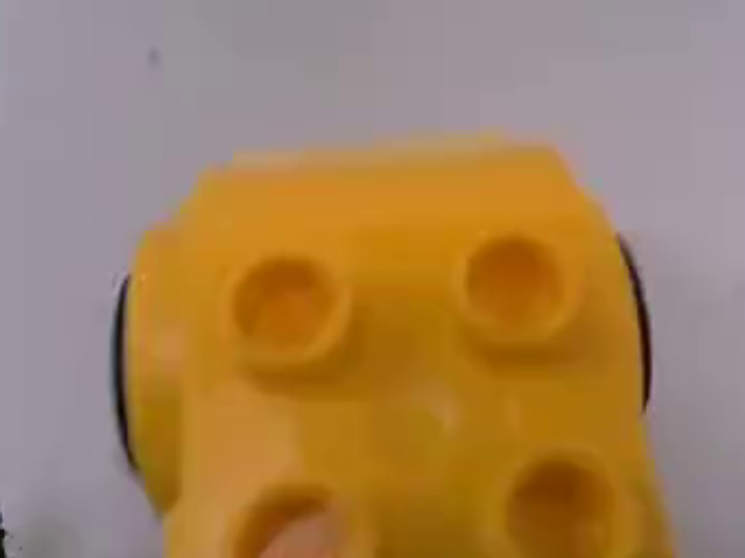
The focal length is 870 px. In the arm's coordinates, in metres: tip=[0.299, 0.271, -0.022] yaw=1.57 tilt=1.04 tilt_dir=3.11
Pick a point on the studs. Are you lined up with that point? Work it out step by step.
Studs: at (563, 512)
Spot straight below the gripper: (417, 521)
Error right in the picture ≈ 0.009 m
Error up in the picture ≈ -0.008 m
Picture right, in the arm's axes = (cos(yaw), sin(yaw)) = (cos(1.57), sin(1.57)) = (0.001, 1.000)
Picture up, in the arm's axes = (-sin(yaw), cos(yaw)) = (-1.000, 0.001)
Move = error right × picture right + error up × picture up = 0.009 × (0.001, 1.000) + (-0.008) × (-1.000, 0.001) = (0.008, 0.009) m
Goal = tip + move = (0.299, 0.271) + (0.008, 0.009) = (0.307, 0.280) m
Length of the move = √(0.008² + 0.009²) = 0.012 m
Lined up (within 0.02 m)? 0.012 < 0.02, so yes
